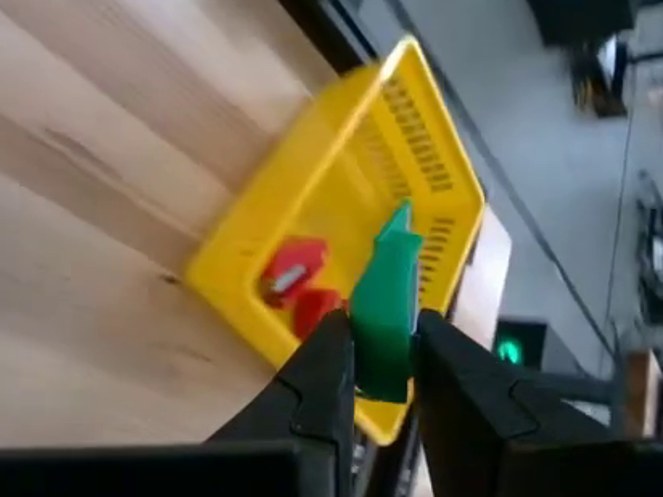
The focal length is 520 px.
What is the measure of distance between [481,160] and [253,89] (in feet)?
7.218

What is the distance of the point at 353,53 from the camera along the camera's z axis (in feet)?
0.916

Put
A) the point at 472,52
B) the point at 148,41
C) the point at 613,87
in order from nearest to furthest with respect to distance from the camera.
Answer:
the point at 148,41 < the point at 472,52 < the point at 613,87

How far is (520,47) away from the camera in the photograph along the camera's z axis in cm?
272.2

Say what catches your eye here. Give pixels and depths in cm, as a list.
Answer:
- yellow basket [382, 142]: 29.5 cm

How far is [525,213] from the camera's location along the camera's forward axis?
270.3 centimetres

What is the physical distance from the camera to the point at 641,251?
3.677 m

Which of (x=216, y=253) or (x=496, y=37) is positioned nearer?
(x=216, y=253)

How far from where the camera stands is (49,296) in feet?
0.582

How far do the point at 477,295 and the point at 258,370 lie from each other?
0.234 m

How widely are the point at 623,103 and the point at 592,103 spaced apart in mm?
215

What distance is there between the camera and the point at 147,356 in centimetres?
20.6

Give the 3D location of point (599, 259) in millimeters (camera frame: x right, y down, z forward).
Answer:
(1744, 73, 3358)

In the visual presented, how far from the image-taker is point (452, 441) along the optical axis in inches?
2.96

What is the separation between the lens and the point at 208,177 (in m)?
0.227

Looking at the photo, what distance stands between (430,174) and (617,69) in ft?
12.303

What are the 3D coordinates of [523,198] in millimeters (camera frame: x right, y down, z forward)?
(1000, -259, 2692)

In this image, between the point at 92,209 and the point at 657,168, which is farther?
the point at 657,168
